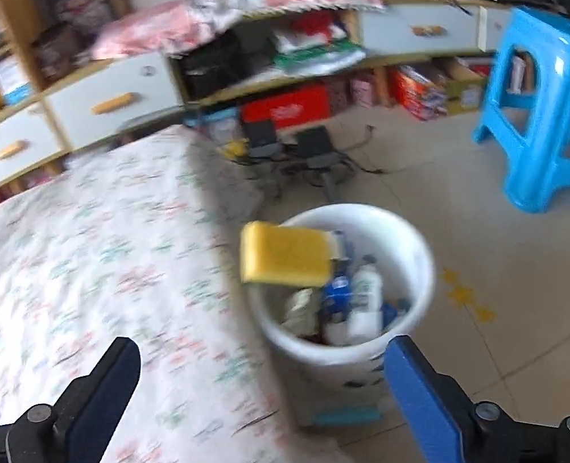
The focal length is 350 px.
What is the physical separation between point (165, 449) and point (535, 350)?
645mm

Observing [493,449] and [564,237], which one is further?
[564,237]

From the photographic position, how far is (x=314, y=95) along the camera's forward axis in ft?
3.513

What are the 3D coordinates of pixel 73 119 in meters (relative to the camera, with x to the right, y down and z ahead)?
(-0.596, -0.328, 0.836)

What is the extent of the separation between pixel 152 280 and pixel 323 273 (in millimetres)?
182

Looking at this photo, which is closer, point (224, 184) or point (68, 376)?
point (68, 376)

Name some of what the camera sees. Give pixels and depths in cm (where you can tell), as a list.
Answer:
- yellow sponge (287, 253): 35.0 cm
- white bucket (424, 268): 32.4 cm
- blue stool (557, 103)

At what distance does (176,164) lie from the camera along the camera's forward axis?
50.1 cm

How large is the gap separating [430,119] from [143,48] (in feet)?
2.952

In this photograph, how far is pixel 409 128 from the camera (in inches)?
41.01

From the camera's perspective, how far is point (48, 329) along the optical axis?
1.078 feet

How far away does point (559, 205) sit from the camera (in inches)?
29.12

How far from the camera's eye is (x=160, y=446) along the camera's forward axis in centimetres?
22.9

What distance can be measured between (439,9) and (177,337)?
114.2 centimetres

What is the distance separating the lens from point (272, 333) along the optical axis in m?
0.310

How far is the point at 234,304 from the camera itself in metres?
0.323

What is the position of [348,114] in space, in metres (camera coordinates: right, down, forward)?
(0.219, -0.400, 1.139)

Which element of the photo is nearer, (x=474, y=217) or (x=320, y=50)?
(x=474, y=217)
